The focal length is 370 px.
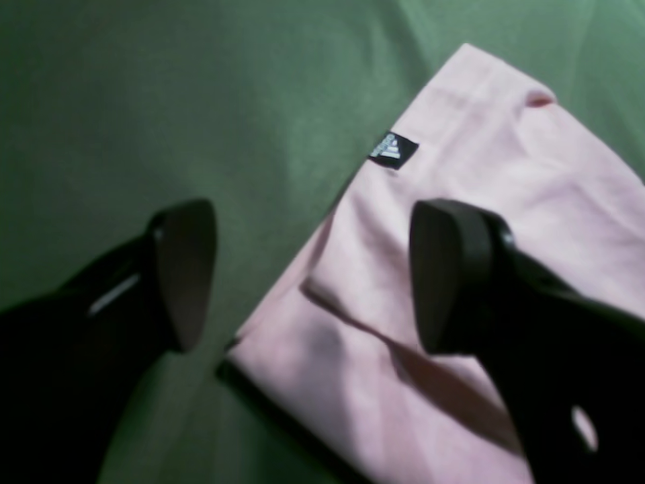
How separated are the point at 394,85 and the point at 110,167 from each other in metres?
0.145

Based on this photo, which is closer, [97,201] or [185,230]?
[185,230]

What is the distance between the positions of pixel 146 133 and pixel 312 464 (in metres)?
0.150

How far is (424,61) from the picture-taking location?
20.8 centimetres

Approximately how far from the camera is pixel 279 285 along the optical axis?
150 mm

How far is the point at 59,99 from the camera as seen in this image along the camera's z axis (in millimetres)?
152

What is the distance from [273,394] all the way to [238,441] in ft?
0.066

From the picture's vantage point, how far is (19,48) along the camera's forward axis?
0.509 feet

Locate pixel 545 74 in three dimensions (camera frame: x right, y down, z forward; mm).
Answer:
(139, -105, 230)

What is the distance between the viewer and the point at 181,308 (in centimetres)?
8.6

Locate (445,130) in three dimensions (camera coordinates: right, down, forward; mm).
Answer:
(60, -54, 180)

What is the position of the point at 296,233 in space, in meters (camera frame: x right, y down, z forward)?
(-0.011, -0.004, 0.160)

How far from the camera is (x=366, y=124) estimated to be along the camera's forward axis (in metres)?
0.186

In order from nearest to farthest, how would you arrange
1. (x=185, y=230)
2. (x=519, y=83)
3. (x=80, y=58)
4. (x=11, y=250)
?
1. (x=185, y=230)
2. (x=11, y=250)
3. (x=80, y=58)
4. (x=519, y=83)

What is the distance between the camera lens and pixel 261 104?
0.573 ft

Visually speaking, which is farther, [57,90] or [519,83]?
[519,83]

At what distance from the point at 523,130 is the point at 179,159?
177mm

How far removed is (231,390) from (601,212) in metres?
0.202

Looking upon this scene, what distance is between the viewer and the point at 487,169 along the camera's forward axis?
0.183 meters

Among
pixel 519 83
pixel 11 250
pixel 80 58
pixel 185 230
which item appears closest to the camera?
pixel 185 230

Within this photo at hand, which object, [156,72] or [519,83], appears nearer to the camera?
[156,72]

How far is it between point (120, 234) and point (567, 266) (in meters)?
0.205

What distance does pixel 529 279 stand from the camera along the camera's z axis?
0.073 m
